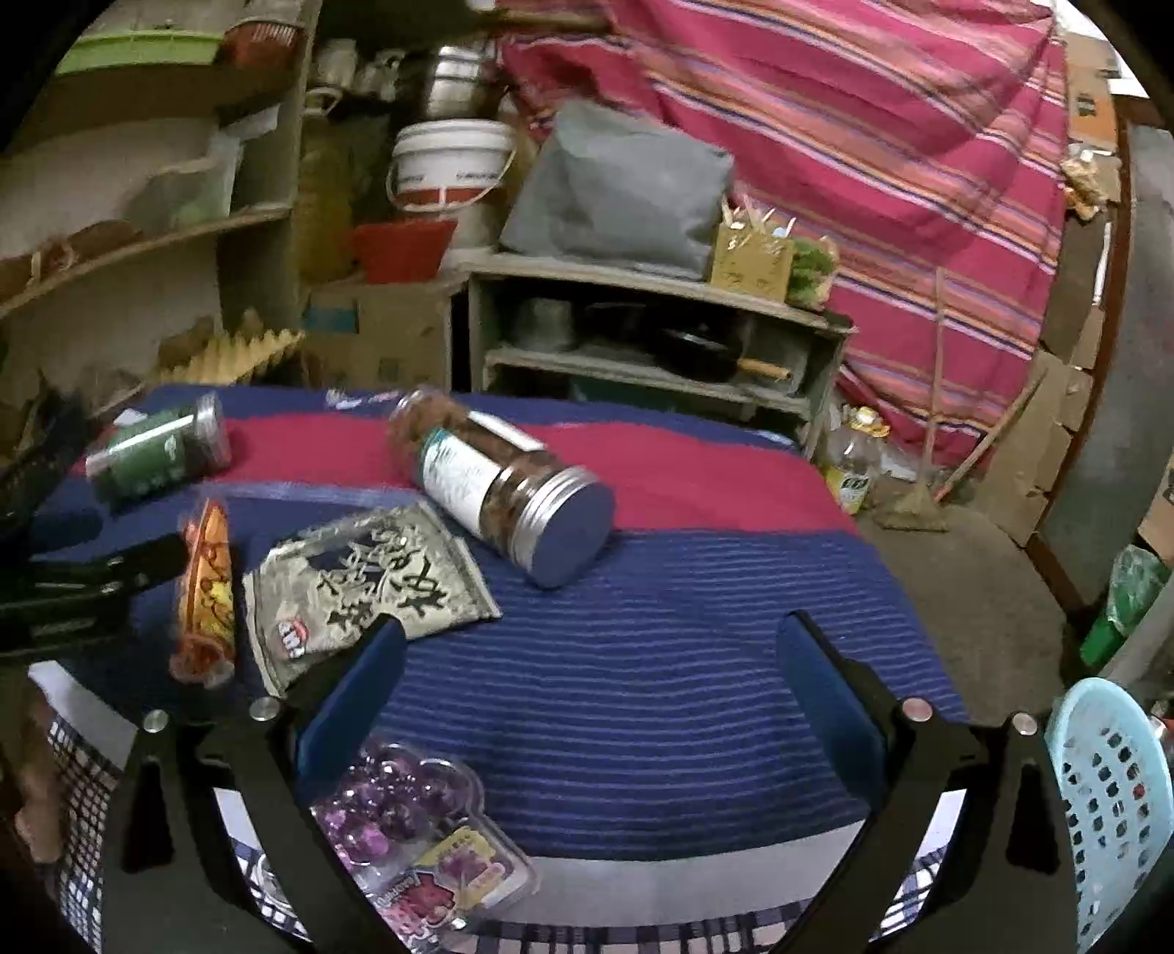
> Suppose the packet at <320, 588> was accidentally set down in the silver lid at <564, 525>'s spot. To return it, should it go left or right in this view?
Left
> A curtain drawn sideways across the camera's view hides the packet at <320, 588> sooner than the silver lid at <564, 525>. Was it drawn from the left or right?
Left
